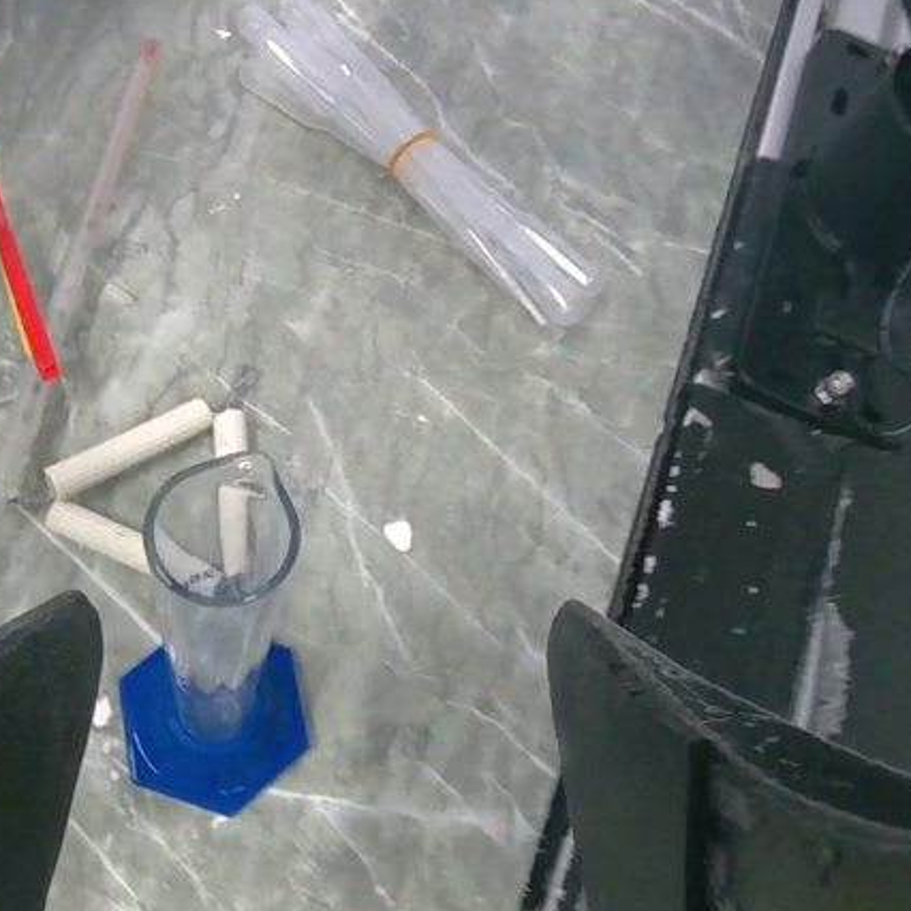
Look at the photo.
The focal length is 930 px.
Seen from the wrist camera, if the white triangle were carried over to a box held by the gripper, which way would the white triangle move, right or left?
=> Right
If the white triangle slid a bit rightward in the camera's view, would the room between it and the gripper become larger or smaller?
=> Smaller
